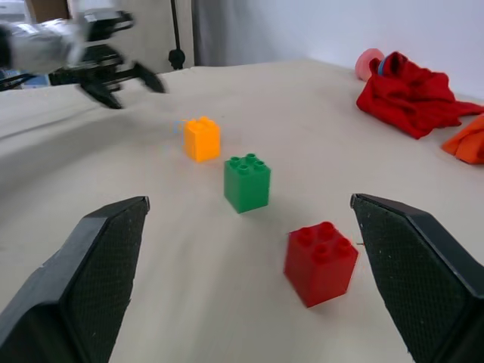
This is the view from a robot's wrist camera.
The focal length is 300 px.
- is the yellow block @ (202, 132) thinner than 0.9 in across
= No.
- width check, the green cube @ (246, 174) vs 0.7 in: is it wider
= Yes.
